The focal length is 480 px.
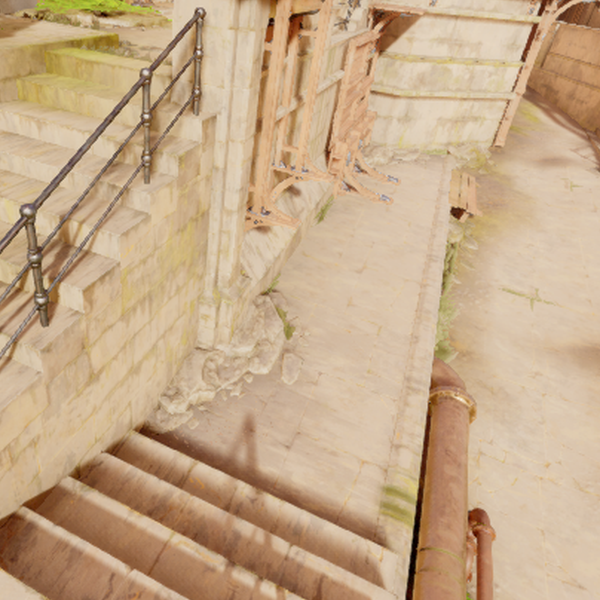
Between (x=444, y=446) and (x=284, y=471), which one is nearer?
(x=284, y=471)

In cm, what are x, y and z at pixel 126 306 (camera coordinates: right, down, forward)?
(-160, 5, 423)

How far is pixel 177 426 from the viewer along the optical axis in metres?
5.60

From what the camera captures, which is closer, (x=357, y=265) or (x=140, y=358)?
(x=140, y=358)

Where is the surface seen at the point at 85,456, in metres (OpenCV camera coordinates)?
(-2.02, 1.44, 4.42)

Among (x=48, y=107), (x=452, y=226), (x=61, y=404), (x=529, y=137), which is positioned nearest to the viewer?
(x=61, y=404)

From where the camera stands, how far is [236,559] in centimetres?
422

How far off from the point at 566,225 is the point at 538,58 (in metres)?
12.1

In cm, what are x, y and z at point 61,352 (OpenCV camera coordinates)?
(-182, 39, 348)

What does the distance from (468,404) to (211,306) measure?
4310 millimetres

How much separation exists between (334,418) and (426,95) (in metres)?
11.2

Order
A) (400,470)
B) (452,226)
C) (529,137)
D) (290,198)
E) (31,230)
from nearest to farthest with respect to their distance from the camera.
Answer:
1. (31,230)
2. (400,470)
3. (290,198)
4. (452,226)
5. (529,137)

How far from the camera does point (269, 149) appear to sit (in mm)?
5497

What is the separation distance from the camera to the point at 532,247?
40.7 ft

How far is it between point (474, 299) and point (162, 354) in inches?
293

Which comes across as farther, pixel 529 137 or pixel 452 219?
pixel 529 137

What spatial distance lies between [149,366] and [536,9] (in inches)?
598

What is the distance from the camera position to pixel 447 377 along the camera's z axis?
818 cm

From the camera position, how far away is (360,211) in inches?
438

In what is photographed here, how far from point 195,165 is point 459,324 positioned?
23.2 ft

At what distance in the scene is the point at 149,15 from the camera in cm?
852

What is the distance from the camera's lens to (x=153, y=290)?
15.2 ft

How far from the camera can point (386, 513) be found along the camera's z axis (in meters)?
5.29
